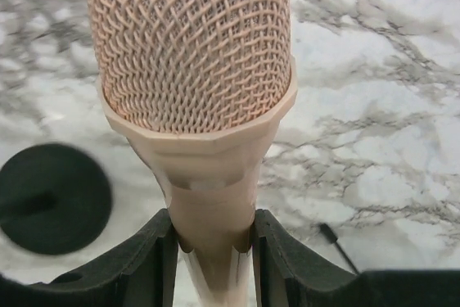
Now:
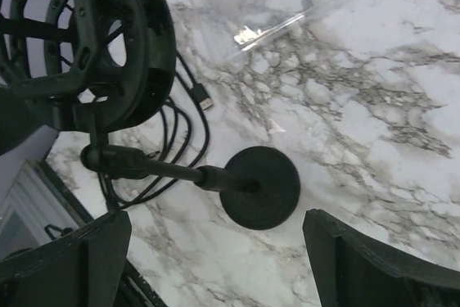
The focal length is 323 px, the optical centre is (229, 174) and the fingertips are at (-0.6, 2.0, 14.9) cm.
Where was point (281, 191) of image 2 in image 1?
[86, 194]
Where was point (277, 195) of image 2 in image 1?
[83, 200]
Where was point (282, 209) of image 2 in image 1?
[97, 215]
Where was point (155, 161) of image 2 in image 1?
out of view
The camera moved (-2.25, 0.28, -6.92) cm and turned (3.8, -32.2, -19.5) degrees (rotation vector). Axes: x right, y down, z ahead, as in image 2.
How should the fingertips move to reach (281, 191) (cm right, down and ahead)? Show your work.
In image 1: (86, 194)
Lens distortion: small, but the parallax is too slight for a reliable depth
Estimated depth ≈ 40.2 cm
Right of the camera = (x − centre x) × depth / focal length = (281 − 229) × 40.2 / 323 = 6.5 cm
Down from the camera = (y − centre y) × depth / focal length = (191 − 174) × 40.2 / 323 = 2.1 cm
From the fingertips = (right, down, depth) − fingertips = (6.5, 2.1, 40.2) − (-0.6, 2.0, 14.9) = (7.1, 0.1, 25.3) cm
Between the fingers? no
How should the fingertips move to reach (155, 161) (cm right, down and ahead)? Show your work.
In image 1: out of view, so can't triangulate
Estimated depth ≈ 23.0 cm
Right of the camera = (x − centre x) × depth / focal length = (155 − 229) × 23.0 / 323 = -5.3 cm
Down from the camera = (y − centre y) × depth / focal length = (161 − 174) × 23.0 / 323 = -0.9 cm
From the fingertips = (right, down, depth) − fingertips = (-5.3, -0.9, 23.0) − (-0.6, 2.0, 14.9) = (-4.7, -2.9, 8.1) cm
Between the fingers? no
